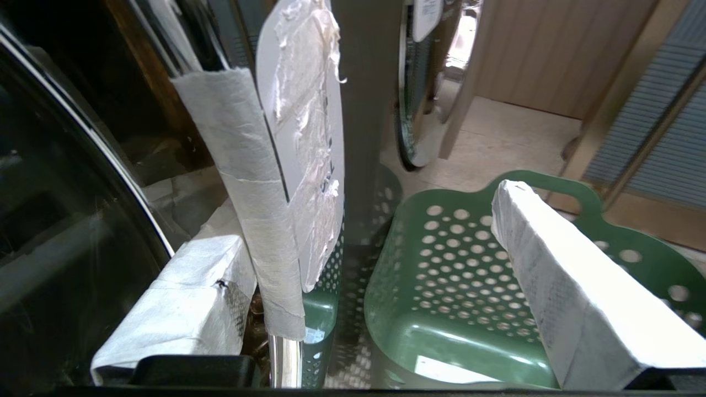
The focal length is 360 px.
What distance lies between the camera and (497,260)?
0.506 metres

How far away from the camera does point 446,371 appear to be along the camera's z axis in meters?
0.628

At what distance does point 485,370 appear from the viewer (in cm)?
63.2

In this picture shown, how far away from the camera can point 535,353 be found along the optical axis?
59.5 cm
